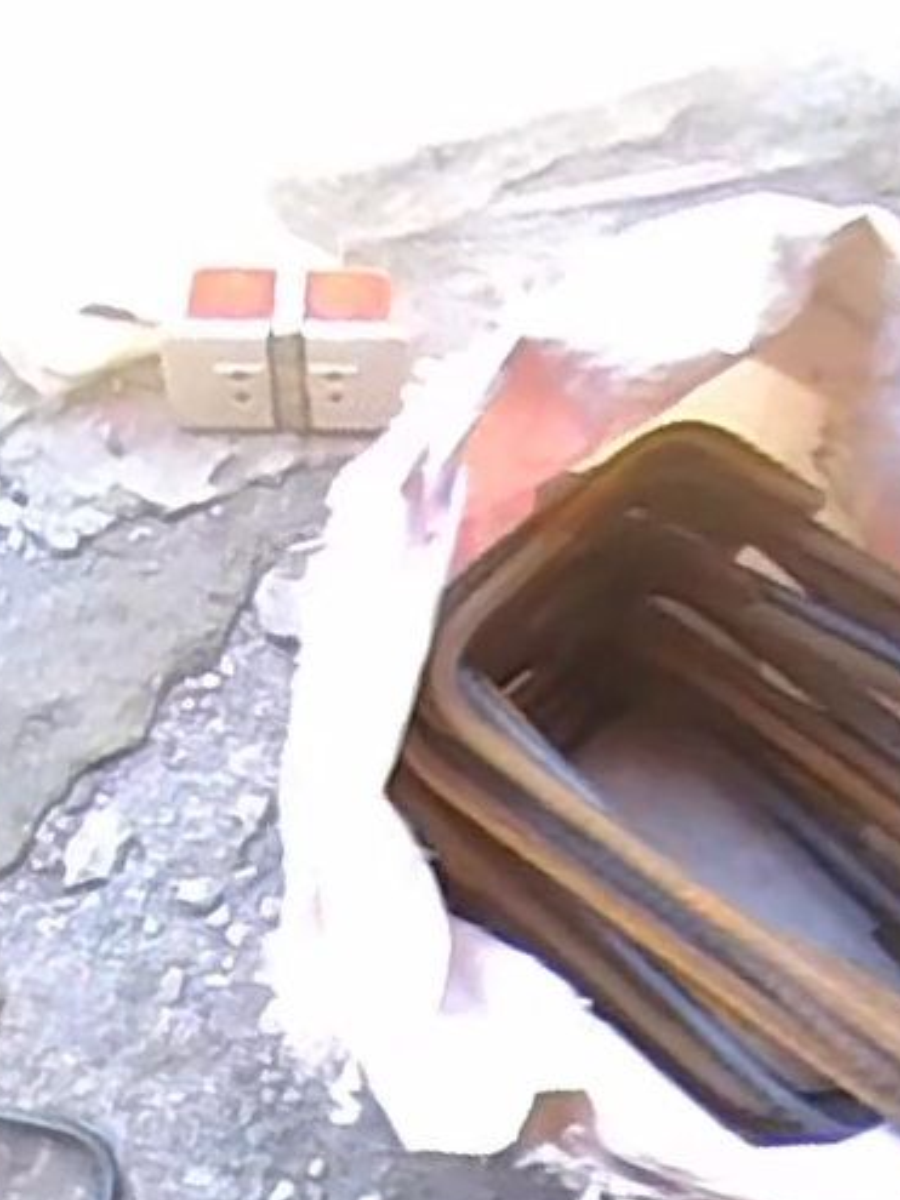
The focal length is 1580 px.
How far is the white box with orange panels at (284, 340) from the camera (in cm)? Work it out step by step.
Edges: (160, 350), (409, 350)
Real span ≈ 12.3 cm
Span in pixels = 409 − 160 = 249 px
Distance = focal length × real span ÷ span in pixels = 1580 × 12.3 ÷ 249 = 78.0 cm
